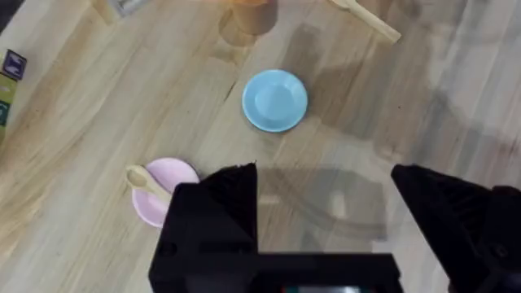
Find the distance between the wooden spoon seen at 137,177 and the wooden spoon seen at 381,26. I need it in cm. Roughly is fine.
approximately 36cm

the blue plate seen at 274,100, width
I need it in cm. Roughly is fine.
approximately 8cm

